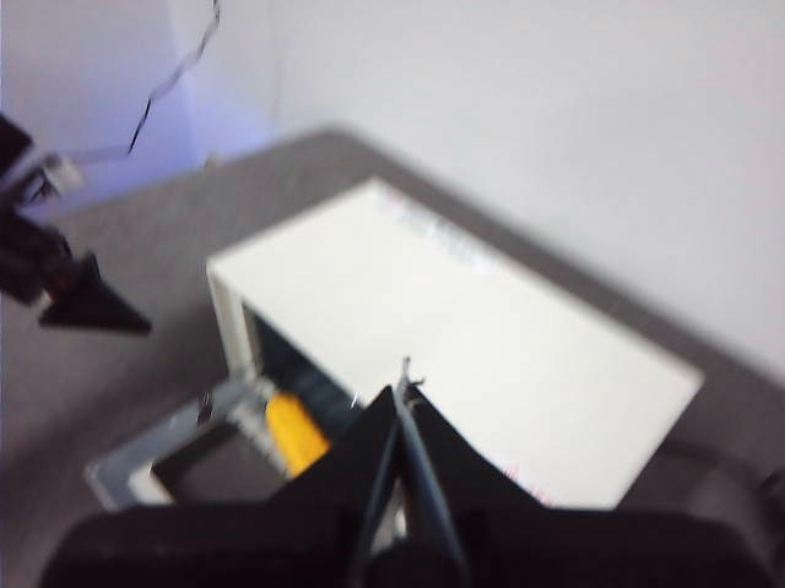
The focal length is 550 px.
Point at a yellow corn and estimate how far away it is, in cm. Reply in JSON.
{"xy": [294, 433], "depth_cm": 47.4}
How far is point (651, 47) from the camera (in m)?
0.606
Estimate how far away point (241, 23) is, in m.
1.079
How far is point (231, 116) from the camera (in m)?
1.266
